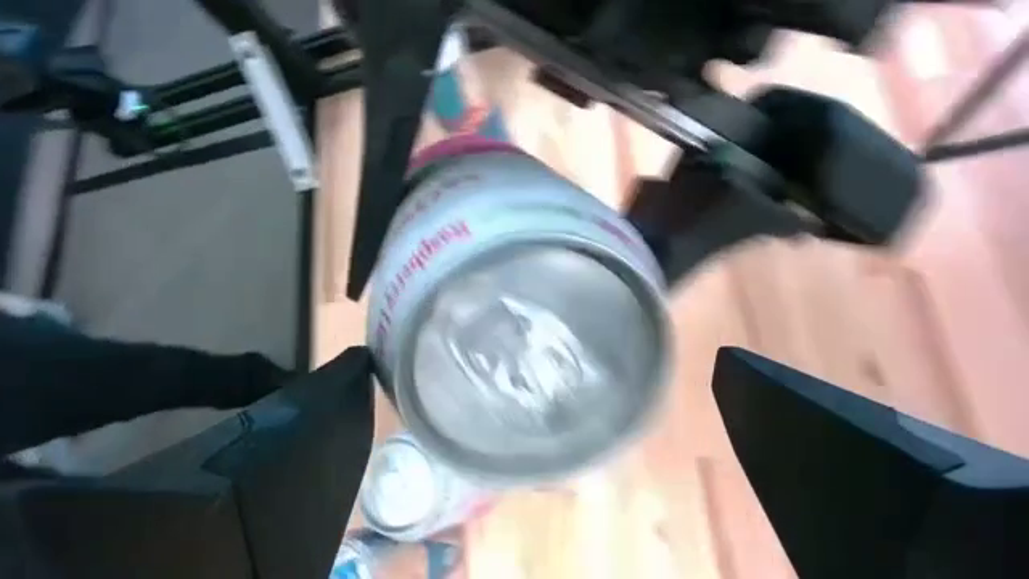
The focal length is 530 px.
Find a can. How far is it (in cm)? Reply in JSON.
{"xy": [520, 340], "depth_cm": 9.5}
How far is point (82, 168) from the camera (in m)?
2.02
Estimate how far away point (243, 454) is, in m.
0.06
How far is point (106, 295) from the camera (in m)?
1.78
